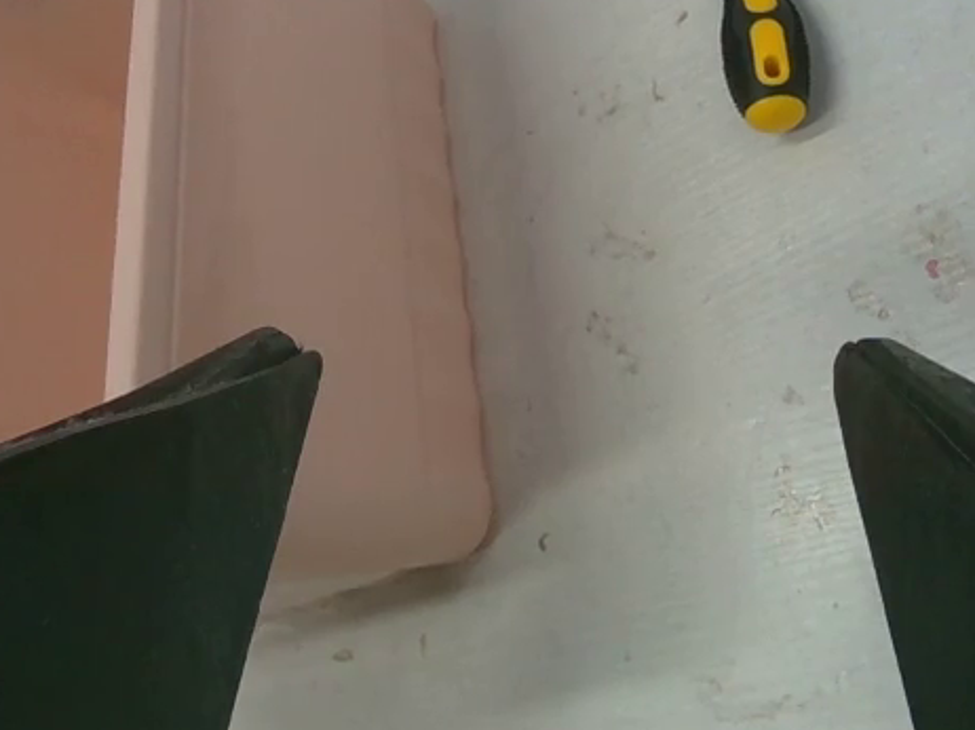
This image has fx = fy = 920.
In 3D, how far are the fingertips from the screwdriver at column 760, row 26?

~149 mm.

